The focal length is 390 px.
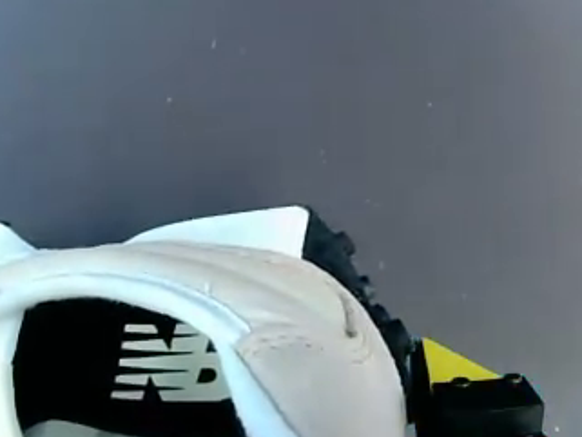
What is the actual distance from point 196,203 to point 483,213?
0.17 metres

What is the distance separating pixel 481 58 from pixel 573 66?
0.09 m

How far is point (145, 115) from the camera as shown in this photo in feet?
0.69

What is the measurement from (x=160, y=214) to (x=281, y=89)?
99 millimetres

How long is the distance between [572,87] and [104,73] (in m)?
0.32

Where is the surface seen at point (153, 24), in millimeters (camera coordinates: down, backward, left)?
(-114, -206, 92)

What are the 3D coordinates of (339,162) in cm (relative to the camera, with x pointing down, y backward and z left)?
(-3.2, -21.4, -2.7)

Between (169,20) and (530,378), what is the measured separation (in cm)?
34.8

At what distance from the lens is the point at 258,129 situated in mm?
212

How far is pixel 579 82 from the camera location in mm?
211

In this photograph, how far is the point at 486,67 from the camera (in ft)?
0.69

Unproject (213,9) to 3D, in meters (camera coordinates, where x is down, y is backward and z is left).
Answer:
(-0.122, -0.206, 0.054)

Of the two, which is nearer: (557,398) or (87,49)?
(87,49)

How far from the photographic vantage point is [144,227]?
21.5cm

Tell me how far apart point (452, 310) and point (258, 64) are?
19.1 centimetres

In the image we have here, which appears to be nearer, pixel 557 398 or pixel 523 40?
pixel 523 40

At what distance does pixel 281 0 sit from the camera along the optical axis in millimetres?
206

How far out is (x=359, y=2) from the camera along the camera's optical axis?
207mm

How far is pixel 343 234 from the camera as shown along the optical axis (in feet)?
0.69

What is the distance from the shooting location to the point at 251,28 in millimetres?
207
